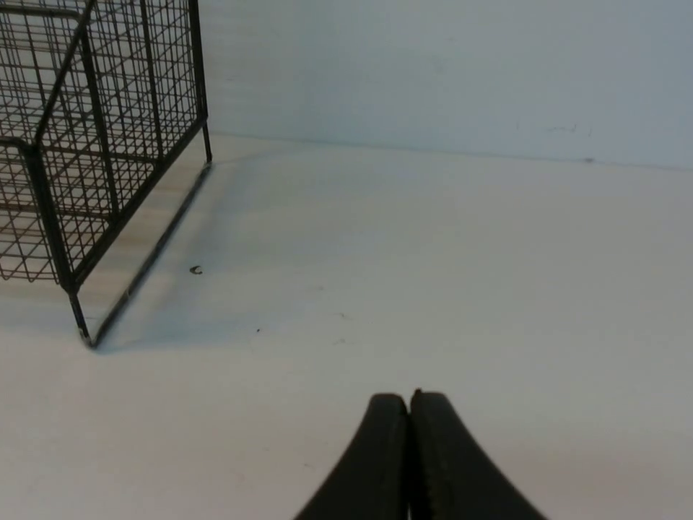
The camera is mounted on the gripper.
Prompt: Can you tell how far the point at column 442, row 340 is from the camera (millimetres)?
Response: 395

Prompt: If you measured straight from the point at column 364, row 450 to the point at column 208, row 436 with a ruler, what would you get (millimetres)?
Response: 257

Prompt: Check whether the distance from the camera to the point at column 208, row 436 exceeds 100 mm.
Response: Yes

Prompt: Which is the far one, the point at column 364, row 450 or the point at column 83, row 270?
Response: point at column 83, row 270

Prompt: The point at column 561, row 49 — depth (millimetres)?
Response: 554

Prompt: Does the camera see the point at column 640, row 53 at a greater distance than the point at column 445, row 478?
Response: Yes

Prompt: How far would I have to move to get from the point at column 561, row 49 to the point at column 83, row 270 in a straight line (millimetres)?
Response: 419

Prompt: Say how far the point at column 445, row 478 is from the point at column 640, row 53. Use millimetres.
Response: 558

